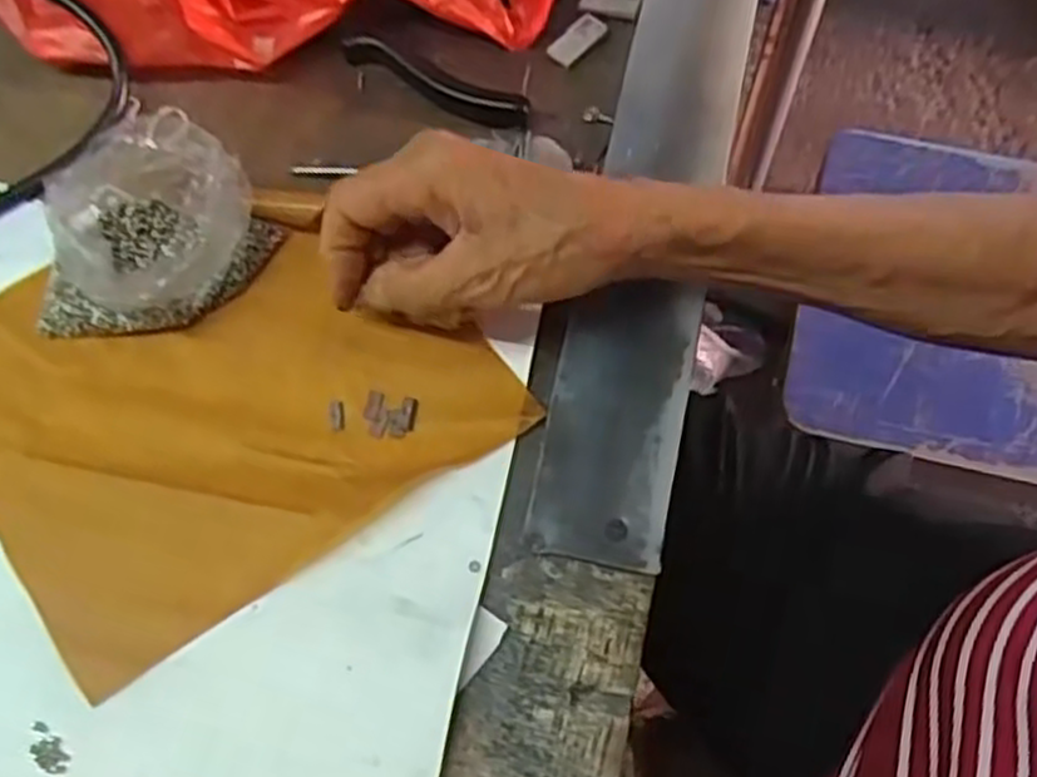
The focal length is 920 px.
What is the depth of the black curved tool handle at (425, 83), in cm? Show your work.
Endpoints: (341, 48), (529, 121)
True span ≈ 9.1 cm
Span in the image = √((529 - 341)² + (121 - 48)²) = 202 px
Depth = focal length × true span / span in the image = 920 × 9.1 / 202 = 41.4 cm
